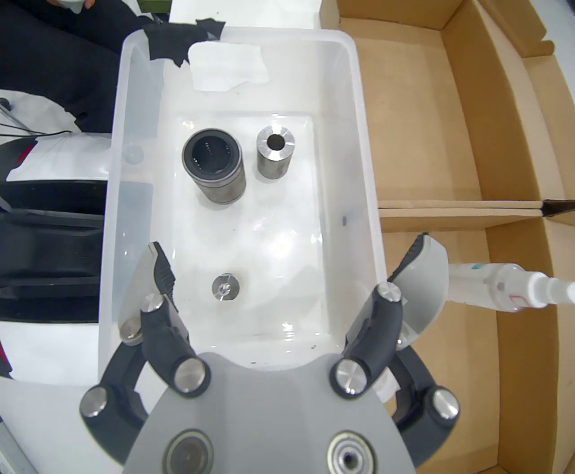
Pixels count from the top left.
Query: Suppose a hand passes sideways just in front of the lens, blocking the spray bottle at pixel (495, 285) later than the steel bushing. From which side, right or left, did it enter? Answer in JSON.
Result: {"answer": "left"}
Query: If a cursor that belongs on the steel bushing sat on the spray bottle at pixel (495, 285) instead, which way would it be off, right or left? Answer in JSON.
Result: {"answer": "right"}
